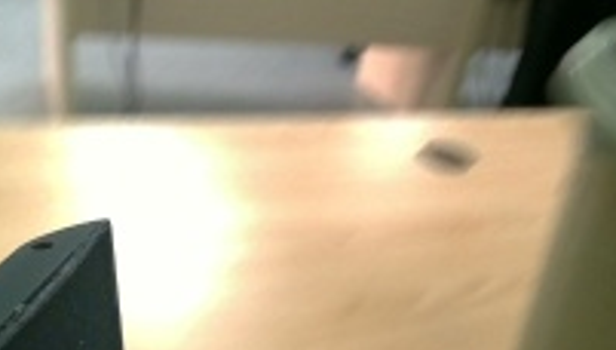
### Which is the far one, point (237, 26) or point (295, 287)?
point (237, 26)

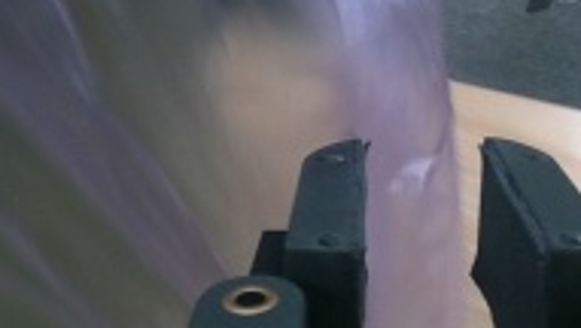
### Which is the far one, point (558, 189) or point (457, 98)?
point (457, 98)

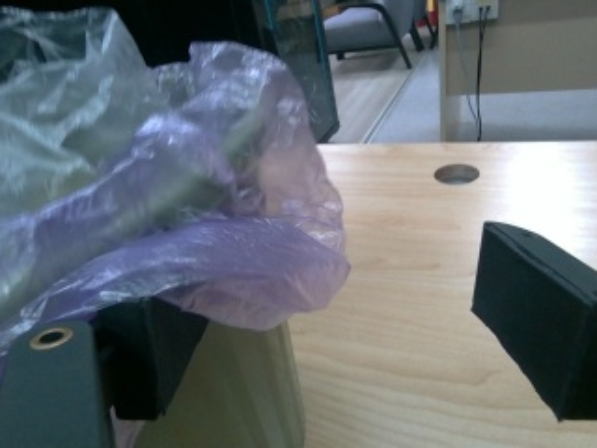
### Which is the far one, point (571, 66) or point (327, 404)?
point (571, 66)

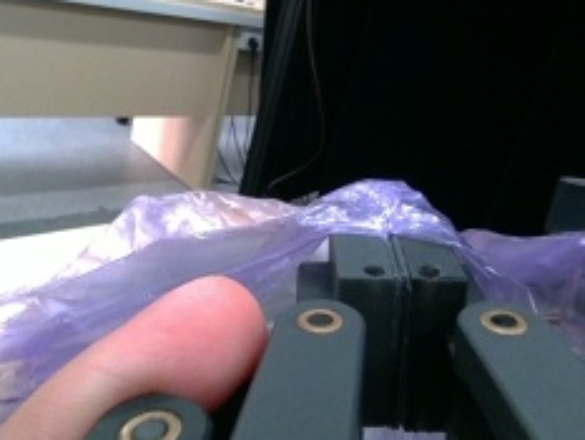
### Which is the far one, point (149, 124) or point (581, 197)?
point (149, 124)

